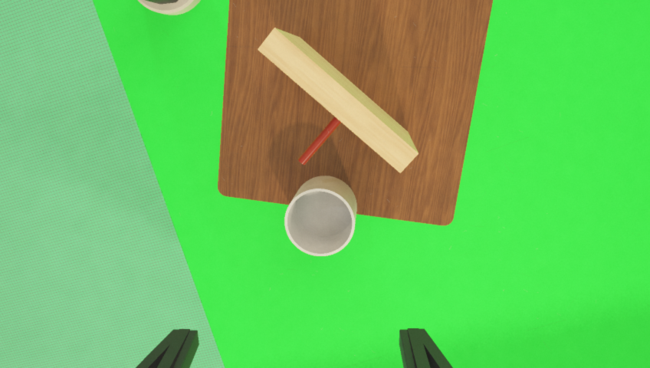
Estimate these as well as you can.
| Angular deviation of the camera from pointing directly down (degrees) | 14 |
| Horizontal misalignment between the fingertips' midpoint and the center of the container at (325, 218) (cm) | 11.3 |
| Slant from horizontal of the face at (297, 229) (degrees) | 90 |
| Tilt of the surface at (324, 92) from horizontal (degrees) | 0 |
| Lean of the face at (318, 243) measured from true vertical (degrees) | 0 |
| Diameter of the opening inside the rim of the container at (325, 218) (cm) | 7.3 |
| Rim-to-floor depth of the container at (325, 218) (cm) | 6.0 |
